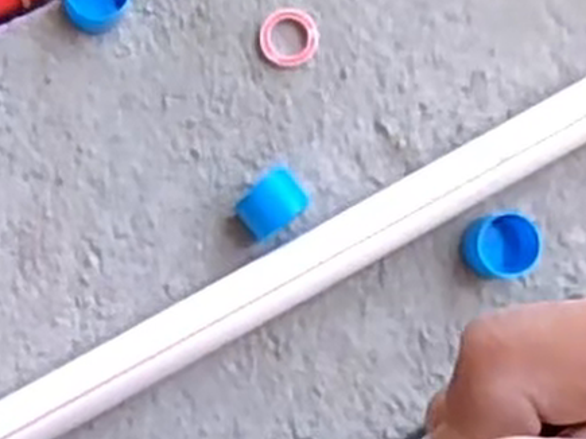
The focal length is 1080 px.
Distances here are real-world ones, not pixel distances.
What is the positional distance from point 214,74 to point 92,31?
0.188ft

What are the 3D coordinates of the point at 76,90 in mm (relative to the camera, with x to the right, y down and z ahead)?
(-95, -57, 466)

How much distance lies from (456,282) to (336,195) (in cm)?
6.6

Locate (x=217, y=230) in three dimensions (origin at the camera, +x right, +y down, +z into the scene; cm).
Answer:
(-3.3, 0.5, 47.6)

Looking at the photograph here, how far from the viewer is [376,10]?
19.37 inches

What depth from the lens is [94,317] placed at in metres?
0.463

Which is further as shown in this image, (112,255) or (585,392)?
(112,255)

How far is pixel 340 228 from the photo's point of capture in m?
0.473

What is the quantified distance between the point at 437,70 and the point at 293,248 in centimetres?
10.5

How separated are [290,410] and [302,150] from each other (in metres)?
0.115

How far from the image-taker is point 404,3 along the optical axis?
49.4cm

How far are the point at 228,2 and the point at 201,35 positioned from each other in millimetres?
20

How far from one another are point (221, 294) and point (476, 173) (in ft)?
0.392

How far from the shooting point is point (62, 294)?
460 millimetres

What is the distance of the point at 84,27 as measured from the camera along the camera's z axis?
1.501ft

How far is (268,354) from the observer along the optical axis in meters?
0.478

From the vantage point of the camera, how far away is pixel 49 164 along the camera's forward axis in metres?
0.462

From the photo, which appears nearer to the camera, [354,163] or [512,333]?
[512,333]

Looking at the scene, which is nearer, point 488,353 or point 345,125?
point 488,353

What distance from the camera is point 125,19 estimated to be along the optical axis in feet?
1.550

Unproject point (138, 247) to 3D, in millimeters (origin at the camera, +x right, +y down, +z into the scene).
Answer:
(-68, 12, 468)
